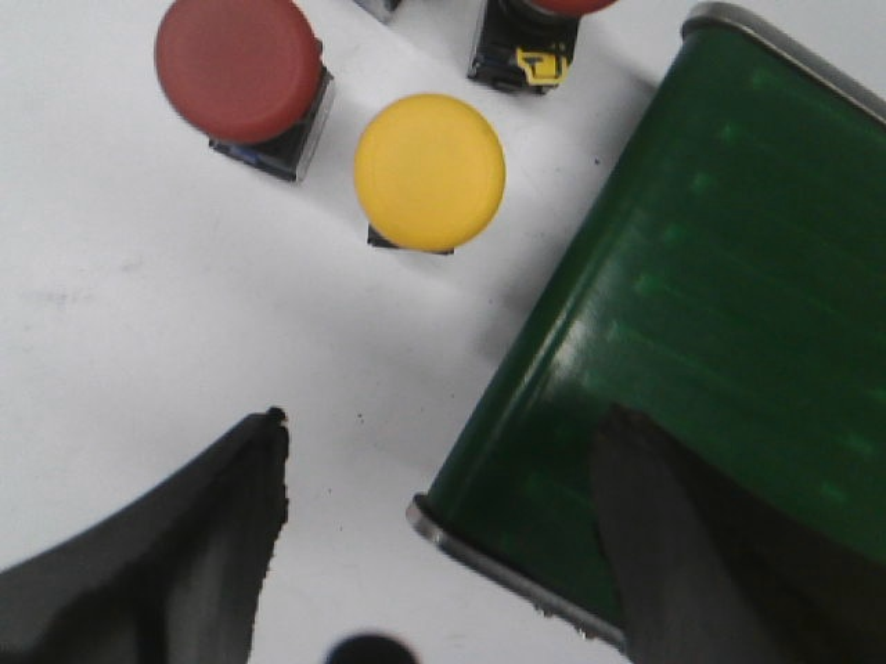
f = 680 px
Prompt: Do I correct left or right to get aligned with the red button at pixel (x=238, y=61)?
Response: My answer: left.

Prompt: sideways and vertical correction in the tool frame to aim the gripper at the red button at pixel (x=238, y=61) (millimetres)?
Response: The gripper should go 47 mm to the left and 69 mm up.

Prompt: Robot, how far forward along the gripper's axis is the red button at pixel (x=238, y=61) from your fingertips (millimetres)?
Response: Approx. 76 mm.

